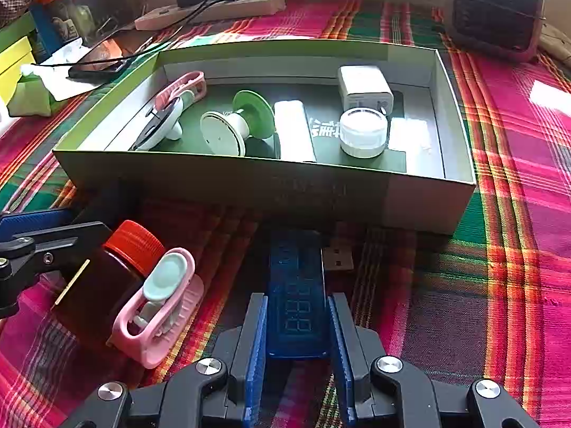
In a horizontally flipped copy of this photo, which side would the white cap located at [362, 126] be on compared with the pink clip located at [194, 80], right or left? left
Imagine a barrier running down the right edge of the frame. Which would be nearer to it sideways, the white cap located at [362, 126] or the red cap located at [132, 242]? the white cap
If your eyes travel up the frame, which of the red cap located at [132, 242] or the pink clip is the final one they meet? the pink clip
